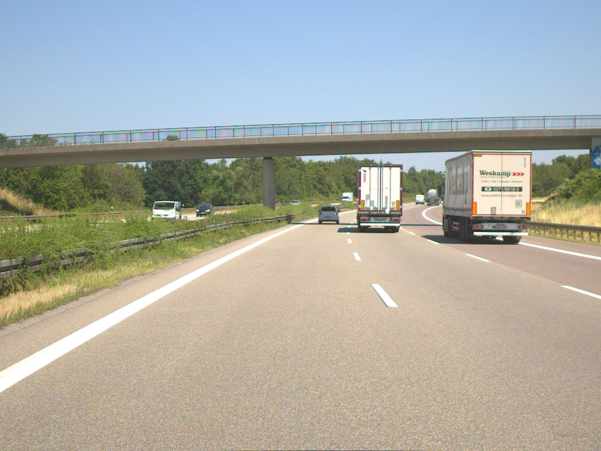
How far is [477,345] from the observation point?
14.2 metres

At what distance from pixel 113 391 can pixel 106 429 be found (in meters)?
1.85

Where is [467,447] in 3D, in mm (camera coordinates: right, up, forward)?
(1062, -1399, 8154)

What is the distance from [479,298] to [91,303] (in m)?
6.51

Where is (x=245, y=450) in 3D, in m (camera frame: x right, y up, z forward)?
(-0.35, -1.39, 8.03)

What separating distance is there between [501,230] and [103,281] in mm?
32173

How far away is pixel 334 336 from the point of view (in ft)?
49.3

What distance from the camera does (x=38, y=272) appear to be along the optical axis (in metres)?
22.6

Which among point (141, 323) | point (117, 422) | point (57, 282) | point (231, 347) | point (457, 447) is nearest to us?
point (457, 447)

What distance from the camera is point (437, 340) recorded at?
14662 millimetres

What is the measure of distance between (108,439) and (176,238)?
33.5m

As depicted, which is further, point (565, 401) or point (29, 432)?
point (565, 401)

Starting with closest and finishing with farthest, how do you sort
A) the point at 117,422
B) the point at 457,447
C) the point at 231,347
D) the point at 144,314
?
the point at 457,447 < the point at 117,422 < the point at 231,347 < the point at 144,314

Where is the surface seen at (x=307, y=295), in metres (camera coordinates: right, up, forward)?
(0.11, -1.18, 21.72)

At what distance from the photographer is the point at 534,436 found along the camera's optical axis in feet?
28.0

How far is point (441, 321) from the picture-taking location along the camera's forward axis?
56.3 ft

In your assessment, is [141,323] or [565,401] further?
[141,323]

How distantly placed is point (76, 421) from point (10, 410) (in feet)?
2.49

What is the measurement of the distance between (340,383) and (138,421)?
250 cm

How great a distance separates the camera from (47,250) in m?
23.2

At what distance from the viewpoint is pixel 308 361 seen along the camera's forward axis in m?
12.6

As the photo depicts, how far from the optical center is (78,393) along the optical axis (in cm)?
1040
